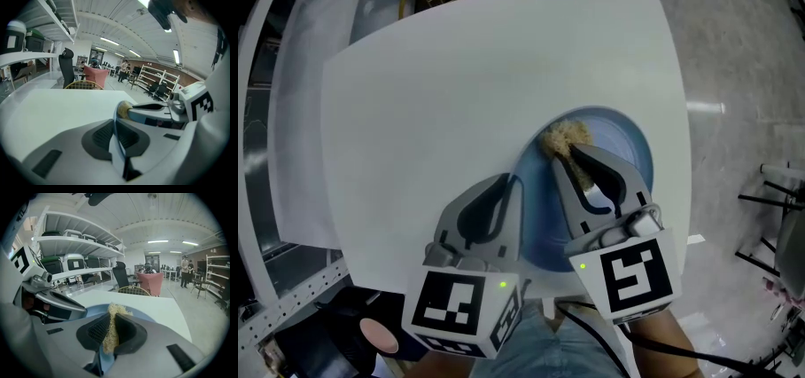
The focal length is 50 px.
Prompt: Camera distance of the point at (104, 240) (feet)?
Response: 4.0

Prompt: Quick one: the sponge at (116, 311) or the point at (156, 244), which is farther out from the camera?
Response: point at (156, 244)

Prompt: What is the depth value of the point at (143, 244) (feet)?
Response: 10.2

